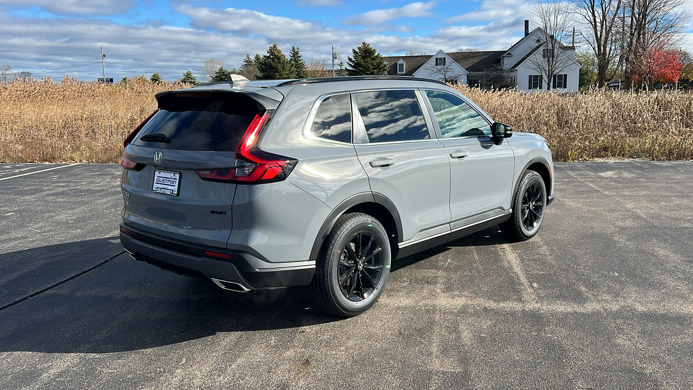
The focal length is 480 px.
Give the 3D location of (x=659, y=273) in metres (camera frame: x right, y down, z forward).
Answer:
(2.88, 0.72, 4.44)

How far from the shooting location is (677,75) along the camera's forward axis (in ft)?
134

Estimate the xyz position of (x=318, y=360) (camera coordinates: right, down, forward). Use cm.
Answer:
(-18, 104, 305)

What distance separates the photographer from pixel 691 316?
11.7 feet

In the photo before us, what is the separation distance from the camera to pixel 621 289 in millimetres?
4082

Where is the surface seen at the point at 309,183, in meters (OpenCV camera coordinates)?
(-0.24, -0.07, 3.16)

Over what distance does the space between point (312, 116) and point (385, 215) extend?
0.98 metres

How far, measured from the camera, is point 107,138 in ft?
45.8

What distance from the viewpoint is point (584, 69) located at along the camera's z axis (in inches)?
2509

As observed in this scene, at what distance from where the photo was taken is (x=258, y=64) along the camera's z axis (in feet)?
220

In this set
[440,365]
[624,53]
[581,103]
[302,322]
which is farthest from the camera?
[624,53]

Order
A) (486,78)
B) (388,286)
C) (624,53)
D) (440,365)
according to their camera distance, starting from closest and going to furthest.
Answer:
(440,365) → (388,286) → (624,53) → (486,78)

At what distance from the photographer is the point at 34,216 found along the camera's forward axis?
6930mm

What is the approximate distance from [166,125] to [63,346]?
1654mm

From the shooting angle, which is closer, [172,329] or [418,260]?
[172,329]

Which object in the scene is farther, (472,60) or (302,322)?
(472,60)

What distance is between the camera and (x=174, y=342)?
10.8 feet

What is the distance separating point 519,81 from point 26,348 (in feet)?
205

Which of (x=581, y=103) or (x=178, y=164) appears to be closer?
(x=178, y=164)

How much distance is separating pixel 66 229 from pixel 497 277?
528 cm

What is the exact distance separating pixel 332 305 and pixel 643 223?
4.73 meters

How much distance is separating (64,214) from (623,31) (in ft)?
130

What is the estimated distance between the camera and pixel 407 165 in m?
3.85
